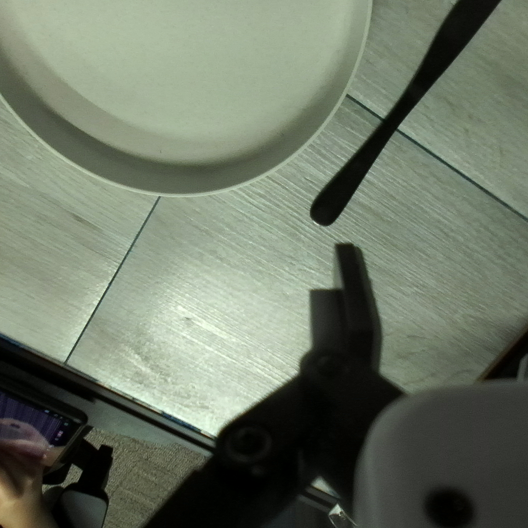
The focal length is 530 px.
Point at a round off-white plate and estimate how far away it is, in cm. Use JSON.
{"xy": [178, 92], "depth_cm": 36.3}
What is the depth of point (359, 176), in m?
0.388
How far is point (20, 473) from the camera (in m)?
0.519
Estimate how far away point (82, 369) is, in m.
0.452
